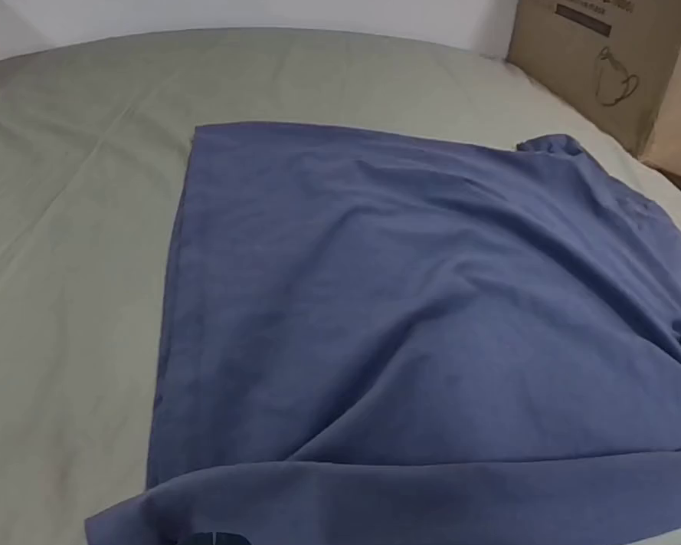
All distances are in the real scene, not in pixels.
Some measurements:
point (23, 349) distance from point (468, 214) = 38 cm
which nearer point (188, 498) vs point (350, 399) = point (188, 498)
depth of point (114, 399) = 21 cm
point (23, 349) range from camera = 22 cm
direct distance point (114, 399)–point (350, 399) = 13 cm
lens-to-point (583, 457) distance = 23 cm
